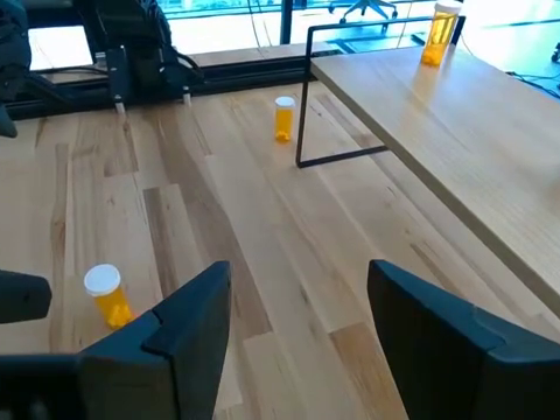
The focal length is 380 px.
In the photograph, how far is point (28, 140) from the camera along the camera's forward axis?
520 millimetres

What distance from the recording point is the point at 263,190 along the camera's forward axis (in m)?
0.472

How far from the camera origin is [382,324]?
0.096 m

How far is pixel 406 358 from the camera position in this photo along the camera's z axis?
0.084 meters

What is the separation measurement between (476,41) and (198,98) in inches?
133.89

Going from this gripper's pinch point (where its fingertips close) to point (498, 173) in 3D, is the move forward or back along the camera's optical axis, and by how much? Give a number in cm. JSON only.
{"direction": "forward", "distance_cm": 17.0}

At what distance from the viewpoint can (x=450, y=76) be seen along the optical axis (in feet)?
1.311

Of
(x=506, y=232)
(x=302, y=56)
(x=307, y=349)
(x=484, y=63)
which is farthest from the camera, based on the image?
(x=302, y=56)

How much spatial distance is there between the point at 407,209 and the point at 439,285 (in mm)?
109

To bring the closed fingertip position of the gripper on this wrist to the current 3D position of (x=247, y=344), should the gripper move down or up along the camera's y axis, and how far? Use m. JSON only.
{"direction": "down", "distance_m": 0.097}

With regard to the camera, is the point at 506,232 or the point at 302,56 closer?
the point at 506,232

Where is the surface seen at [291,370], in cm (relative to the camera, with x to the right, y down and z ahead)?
(0.9, 13.2, 31.0)

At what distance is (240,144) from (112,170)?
177 mm

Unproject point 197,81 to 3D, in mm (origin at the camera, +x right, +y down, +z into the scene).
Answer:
(-138, -217, 631)

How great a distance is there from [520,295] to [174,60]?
582mm

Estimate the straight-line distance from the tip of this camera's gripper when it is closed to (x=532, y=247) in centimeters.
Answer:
18.3

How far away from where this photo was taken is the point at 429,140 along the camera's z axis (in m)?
0.307

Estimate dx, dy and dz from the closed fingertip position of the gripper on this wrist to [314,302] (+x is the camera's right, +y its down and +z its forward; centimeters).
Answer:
(2.5, 6.9, 24.9)

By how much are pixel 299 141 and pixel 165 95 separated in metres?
0.266

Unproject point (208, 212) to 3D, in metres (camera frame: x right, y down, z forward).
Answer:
(-0.084, 0.003, 0.439)

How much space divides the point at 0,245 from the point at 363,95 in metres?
0.399

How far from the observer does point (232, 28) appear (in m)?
3.035

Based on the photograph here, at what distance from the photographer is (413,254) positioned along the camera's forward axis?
40.8 centimetres

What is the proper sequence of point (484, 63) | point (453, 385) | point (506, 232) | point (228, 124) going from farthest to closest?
point (228, 124)
point (484, 63)
point (506, 232)
point (453, 385)

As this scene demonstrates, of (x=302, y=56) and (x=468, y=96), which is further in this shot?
(x=302, y=56)

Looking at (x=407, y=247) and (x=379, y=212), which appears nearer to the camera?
(x=407, y=247)

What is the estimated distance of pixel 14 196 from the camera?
1.437 feet
